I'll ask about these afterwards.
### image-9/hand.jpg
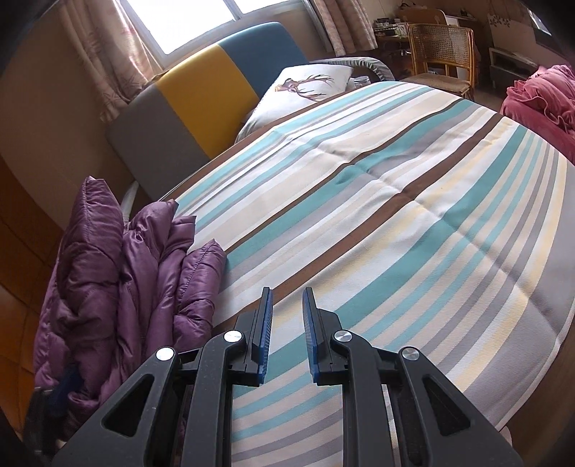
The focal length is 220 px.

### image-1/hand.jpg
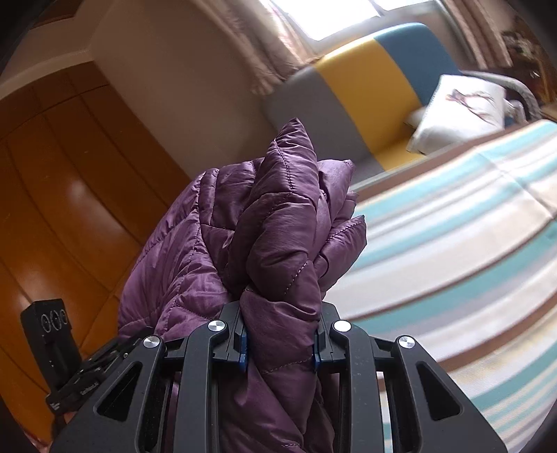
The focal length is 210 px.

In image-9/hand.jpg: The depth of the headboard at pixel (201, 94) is 32 in.
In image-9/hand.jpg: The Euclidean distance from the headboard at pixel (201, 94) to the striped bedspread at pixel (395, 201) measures 40 in.
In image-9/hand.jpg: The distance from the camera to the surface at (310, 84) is 25 in.
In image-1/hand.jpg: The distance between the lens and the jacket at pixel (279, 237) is 4 in.
